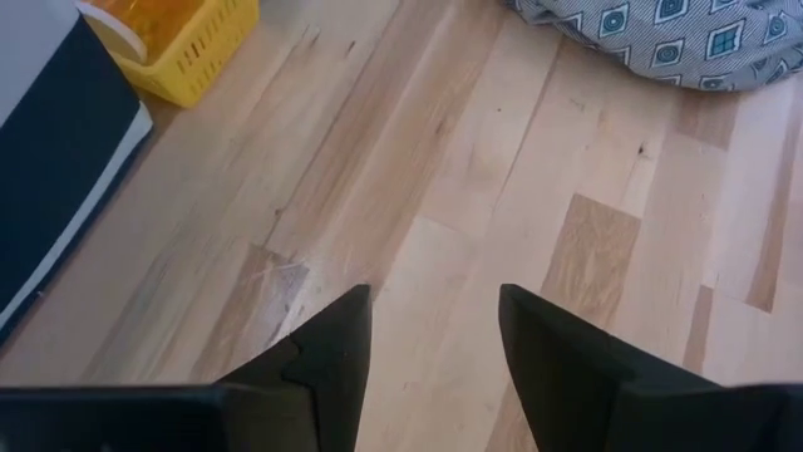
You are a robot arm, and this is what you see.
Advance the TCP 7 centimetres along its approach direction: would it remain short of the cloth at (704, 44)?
yep
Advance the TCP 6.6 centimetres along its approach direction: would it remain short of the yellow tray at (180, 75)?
yep
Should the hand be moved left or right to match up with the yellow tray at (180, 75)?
left
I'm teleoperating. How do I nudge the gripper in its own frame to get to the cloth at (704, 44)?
6.9 inches right / 3.1 inches up / 6.9 inches forward
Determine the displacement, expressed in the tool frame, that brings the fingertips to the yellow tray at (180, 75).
5.7 inches left / 2.4 inches up / 6.4 inches forward
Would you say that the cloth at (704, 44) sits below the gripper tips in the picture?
nope
